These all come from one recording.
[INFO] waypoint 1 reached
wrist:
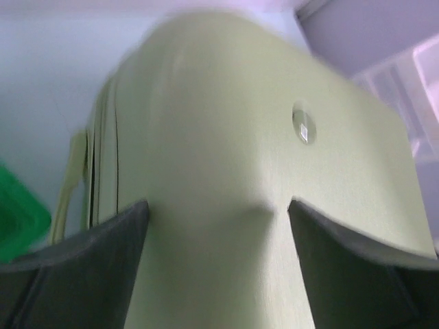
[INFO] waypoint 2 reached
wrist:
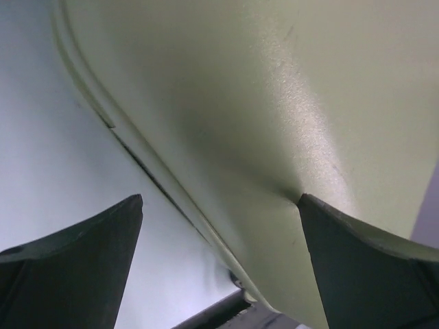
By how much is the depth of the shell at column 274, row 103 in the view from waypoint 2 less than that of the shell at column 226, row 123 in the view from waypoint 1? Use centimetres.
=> 3.8
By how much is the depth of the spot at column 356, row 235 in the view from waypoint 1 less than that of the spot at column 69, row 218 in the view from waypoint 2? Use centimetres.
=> 17.5
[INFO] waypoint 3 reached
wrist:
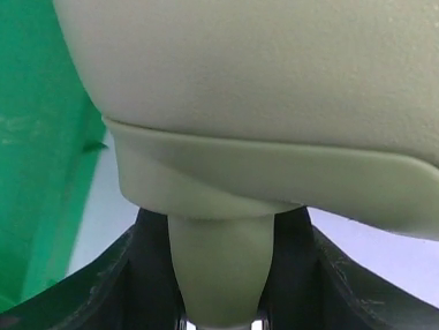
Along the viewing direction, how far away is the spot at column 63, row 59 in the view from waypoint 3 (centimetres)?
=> 29.5
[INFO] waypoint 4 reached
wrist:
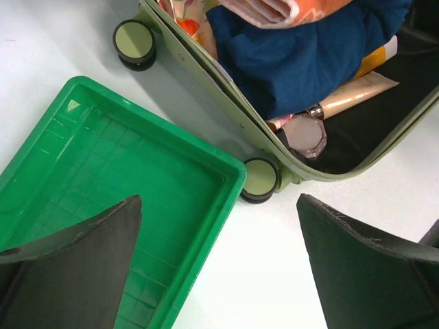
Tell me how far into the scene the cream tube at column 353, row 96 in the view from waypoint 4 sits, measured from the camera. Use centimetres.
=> 39.4
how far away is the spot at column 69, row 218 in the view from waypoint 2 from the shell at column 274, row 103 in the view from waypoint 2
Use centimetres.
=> 25.6
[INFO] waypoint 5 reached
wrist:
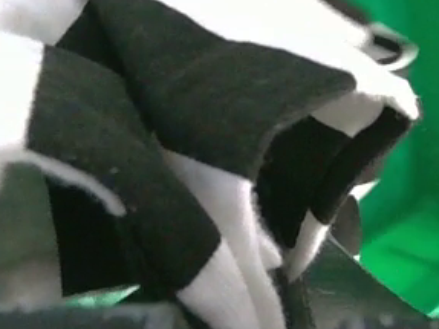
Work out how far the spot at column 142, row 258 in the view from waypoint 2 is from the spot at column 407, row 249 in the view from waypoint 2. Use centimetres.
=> 30.9
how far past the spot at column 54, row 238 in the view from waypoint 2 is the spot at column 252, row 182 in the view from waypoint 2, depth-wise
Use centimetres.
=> 5.5
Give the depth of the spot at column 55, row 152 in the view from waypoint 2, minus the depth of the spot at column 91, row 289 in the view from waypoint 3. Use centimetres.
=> 18.0
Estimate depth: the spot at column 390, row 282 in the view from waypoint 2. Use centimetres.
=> 7.1
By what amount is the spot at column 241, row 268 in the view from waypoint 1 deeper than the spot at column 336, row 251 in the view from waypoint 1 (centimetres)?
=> 5.4
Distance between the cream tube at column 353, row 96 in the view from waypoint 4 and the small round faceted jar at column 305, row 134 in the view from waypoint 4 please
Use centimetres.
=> 10.4
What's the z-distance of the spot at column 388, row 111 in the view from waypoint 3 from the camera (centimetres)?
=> 6.6
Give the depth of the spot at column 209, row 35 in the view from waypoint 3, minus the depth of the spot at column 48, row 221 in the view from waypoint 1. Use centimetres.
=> -20.2
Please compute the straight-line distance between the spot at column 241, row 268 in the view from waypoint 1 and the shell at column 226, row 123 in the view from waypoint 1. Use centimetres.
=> 9.2
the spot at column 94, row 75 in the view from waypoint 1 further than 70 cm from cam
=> no
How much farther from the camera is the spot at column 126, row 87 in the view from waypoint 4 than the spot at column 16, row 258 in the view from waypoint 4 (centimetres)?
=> 31.8
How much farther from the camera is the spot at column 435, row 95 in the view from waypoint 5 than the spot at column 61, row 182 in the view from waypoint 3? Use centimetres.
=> 4.6
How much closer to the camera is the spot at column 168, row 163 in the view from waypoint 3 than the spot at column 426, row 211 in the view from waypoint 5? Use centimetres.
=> 25.2
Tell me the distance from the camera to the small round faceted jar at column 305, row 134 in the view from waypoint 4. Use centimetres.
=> 36.7
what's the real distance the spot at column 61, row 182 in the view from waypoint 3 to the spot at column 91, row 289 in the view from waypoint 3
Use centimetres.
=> 18.8
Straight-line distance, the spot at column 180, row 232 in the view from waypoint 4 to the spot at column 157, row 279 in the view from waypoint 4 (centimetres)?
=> 6.7
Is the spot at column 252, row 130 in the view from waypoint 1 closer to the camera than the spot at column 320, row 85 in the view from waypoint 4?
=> yes
